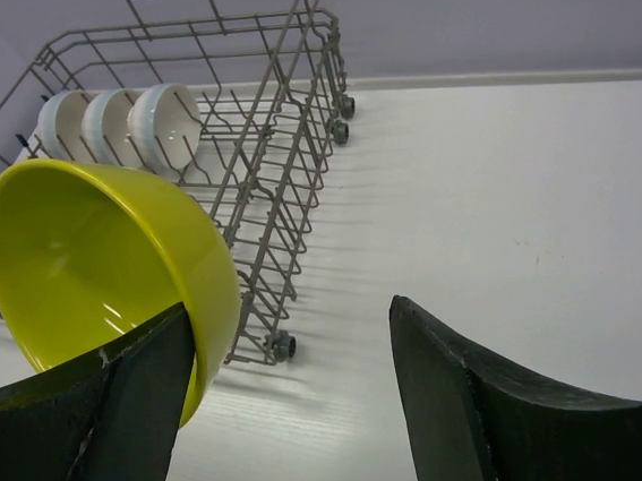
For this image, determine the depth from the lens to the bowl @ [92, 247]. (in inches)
The depth is 7.8 in.
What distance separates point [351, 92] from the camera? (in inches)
Approximately 28.4 in.
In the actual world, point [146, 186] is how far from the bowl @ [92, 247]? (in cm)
They're about 6.8 cm apart.
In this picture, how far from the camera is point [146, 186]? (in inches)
Estimated at 6.0 in.
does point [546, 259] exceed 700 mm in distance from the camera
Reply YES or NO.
NO
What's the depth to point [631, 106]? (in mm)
Point [631, 106] sits about 592 mm away.
